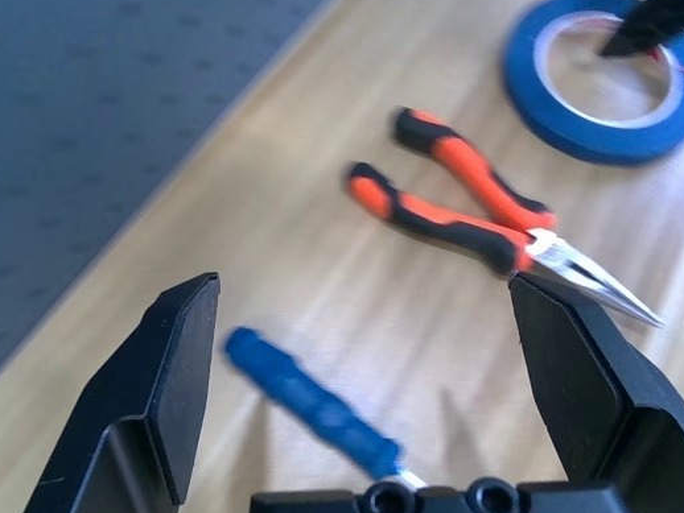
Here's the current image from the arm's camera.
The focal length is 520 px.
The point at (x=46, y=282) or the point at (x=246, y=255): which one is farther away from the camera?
The point at (x=246, y=255).
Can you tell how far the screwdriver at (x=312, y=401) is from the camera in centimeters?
About 20.0 centimetres.
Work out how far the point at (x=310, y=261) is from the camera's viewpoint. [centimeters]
About 24.9 centimetres.
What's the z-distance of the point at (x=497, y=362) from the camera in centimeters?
About 22.9 centimetres.
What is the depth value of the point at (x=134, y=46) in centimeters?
About 18.0 centimetres.
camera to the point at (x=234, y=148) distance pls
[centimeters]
About 27.0 centimetres.
